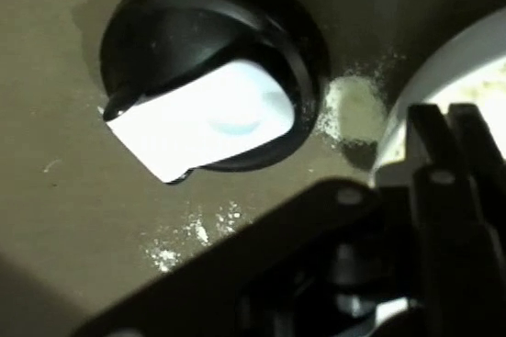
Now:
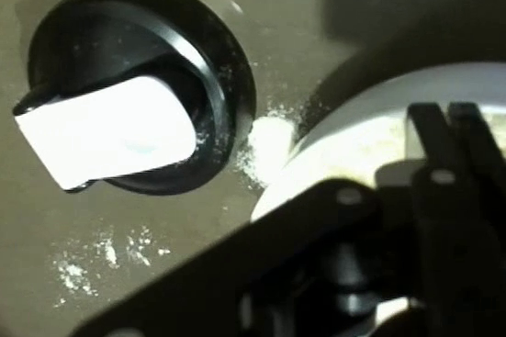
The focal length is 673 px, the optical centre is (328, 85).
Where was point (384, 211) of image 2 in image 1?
on the gripper
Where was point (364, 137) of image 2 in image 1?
[477, 82]
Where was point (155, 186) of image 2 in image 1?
[249, 163]
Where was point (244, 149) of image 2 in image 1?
[324, 111]
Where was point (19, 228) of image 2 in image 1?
[106, 225]
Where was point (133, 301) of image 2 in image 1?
on the gripper
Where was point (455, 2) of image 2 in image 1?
out of view
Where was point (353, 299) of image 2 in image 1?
moved
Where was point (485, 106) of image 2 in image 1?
out of view
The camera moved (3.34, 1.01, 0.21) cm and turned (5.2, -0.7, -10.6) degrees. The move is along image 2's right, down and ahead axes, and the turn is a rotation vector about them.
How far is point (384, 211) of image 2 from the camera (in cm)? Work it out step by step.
Match in image 1: it moves with the camera, so can't triangulate
Depth by eye ≈ 12.5 cm
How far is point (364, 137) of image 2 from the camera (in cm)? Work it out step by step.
Match in image 1: (477, 82)
Lens distortion: small
Corrected for the turn = (477, 82) rotated by (-5.2, 0.7, 10.6) degrees = (479, 171)
Shift in x = 479 - 364 = 115 px
Pixels from centre = 479 - 328 = 151 px
Depth = (focal length × move right - pixels from centre × move ahead) / shift = (673 × 3.34 - 151 × 0.21) / 115 = (2247.82 - 31.71) / 115 = 2216.11 / 115 = 19.3 cm
